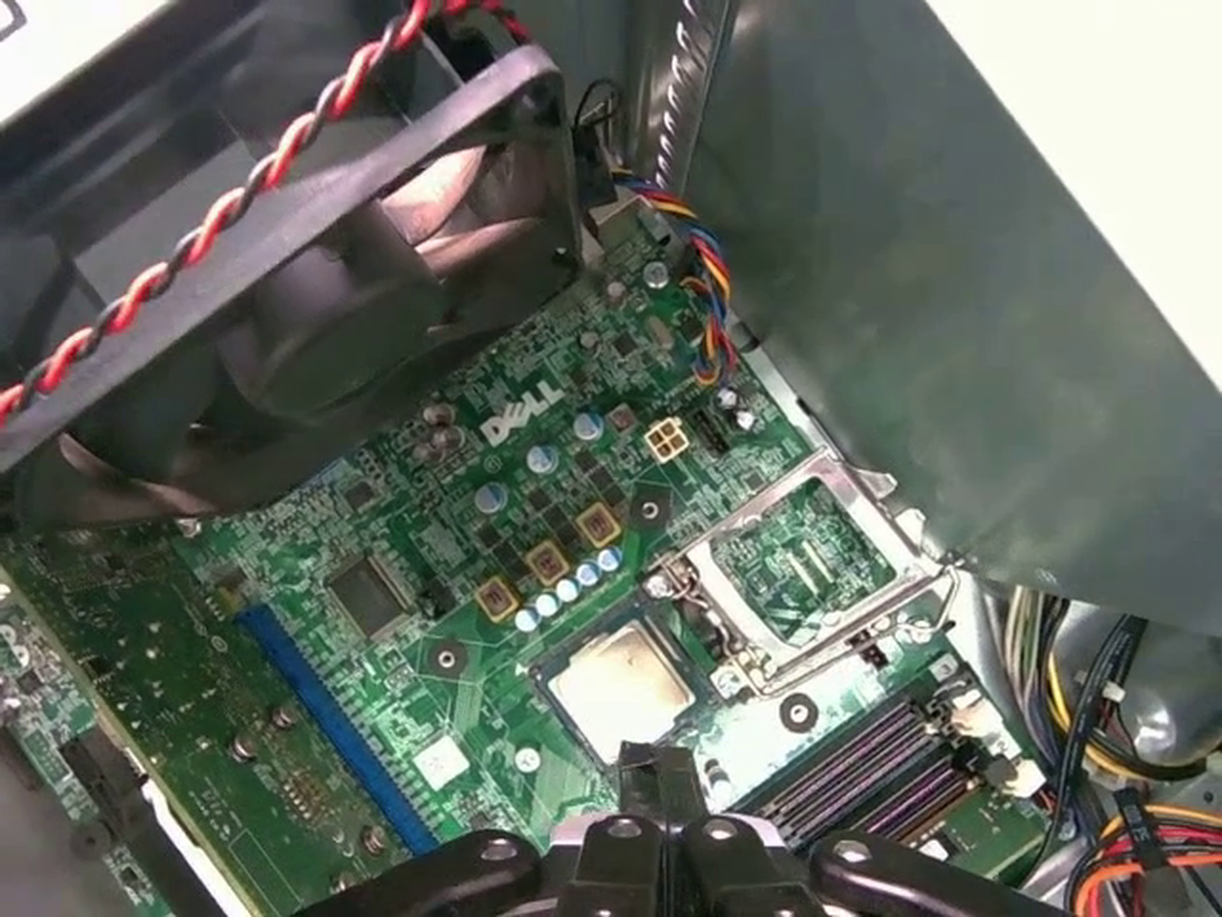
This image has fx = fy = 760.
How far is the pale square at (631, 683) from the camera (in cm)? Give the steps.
Physical size ≈ 3.4 cm
Opposite edges: (575, 725), (668, 657)
Apparent size = √((668 − 575)² + (725 − 657)²) = 115 px
Depth = focal length × physical size / apparent size = 760 × 3.4 / 115 = 22.5 cm
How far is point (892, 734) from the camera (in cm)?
22.2
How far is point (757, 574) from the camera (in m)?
0.227
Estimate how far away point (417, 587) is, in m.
0.226
